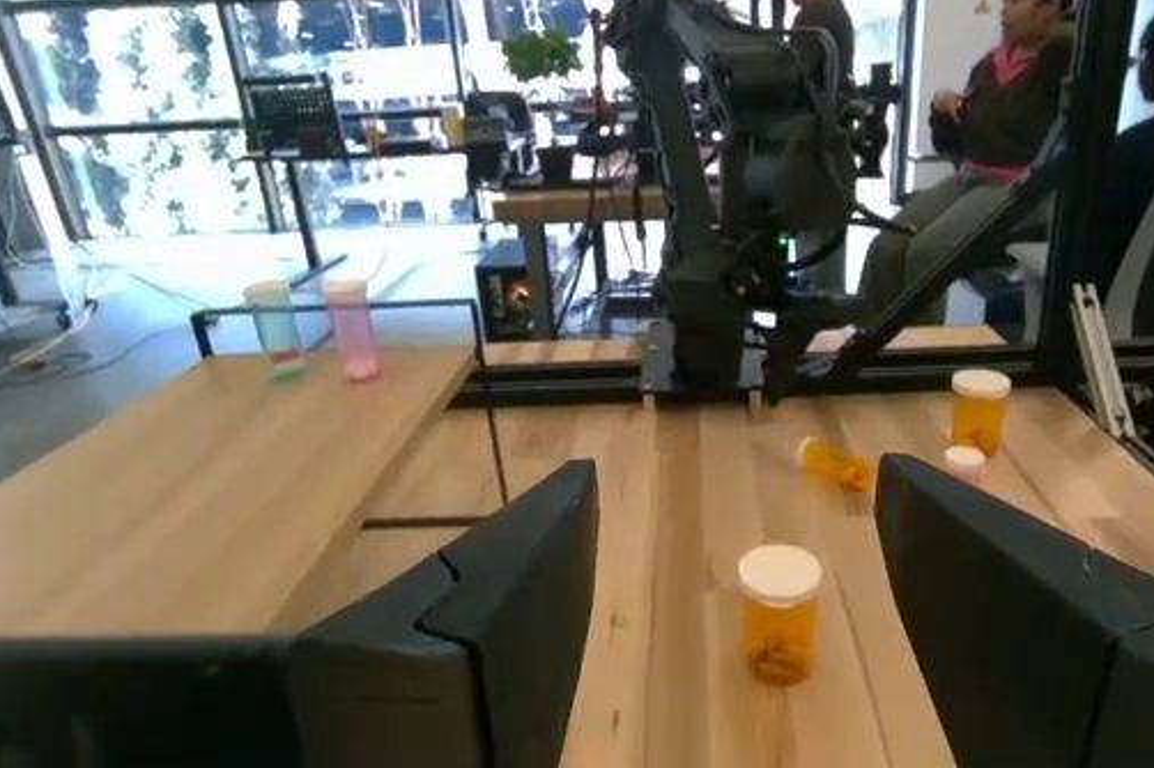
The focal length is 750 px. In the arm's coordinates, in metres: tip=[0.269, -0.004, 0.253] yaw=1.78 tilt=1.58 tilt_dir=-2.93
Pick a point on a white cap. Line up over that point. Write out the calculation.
White cap: at (780, 571)
Going straight down, the gripper lands: below the image
Error right in the image ≈ 0.044 m
Error up in the image ≈ 0.251 m
Image right, in the arm's axes = (cos(yaw), sin(yaw)) = (cos(1.78), sin(1.78)) = (-0.208, 0.978)
Image up, in the arm's axes = (-sin(yaw), cos(yaw)) = (-0.978, -0.208)
Move = error right × image right + error up × image up = 0.044 × (-0.208, 0.978) + 0.251 × (-0.978, -0.208) = (-0.255, -0.009) m
Goal = tip + move = (0.269, -0.004) + (-0.255, -0.009) = (0.014, -0.013) m
Distance to move = √((-0.255)² + (-0.009)²) = 0.255 m
Already lined up (within 0.02 m)? 0.255 ≥ 0.02, so no
